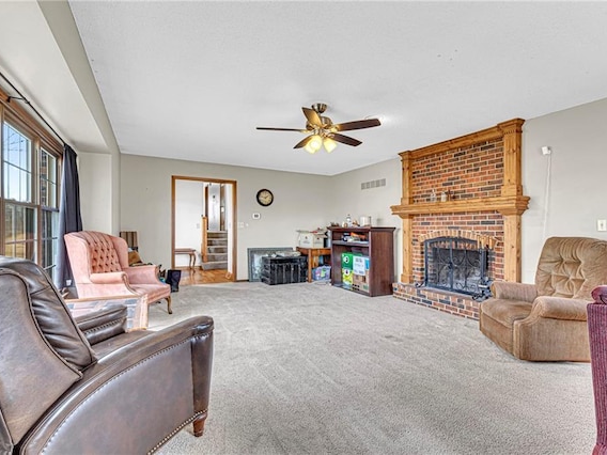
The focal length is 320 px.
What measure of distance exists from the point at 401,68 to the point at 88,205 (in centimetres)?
411

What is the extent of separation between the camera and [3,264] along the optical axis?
93 centimetres

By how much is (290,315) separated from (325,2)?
318 cm

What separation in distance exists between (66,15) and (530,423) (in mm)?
3385

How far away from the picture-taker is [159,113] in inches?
140

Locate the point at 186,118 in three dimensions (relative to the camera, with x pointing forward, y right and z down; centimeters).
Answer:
(368, -131, -123)

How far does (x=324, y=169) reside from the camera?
21.7 feet

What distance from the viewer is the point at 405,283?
499 cm

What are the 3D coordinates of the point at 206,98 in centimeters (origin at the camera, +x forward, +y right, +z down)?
(312, -92, -123)

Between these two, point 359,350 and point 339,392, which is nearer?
point 339,392

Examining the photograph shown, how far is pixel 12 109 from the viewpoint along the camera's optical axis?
248 centimetres

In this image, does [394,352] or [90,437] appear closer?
[90,437]

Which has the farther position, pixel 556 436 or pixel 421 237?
pixel 421 237

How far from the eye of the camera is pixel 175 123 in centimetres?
387

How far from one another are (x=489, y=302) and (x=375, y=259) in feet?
7.35

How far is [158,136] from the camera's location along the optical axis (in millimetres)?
4432

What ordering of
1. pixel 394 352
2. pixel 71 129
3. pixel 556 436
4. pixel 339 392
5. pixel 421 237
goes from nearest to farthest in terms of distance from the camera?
pixel 556 436
pixel 339 392
pixel 394 352
pixel 71 129
pixel 421 237

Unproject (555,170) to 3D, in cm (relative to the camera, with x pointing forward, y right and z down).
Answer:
(327, 265, -60)

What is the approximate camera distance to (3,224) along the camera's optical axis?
2.40 m

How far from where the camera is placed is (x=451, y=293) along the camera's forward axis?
13.7ft

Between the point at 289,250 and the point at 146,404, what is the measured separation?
5520 millimetres

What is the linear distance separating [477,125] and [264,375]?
359 cm

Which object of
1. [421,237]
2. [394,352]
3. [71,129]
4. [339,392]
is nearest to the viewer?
[339,392]
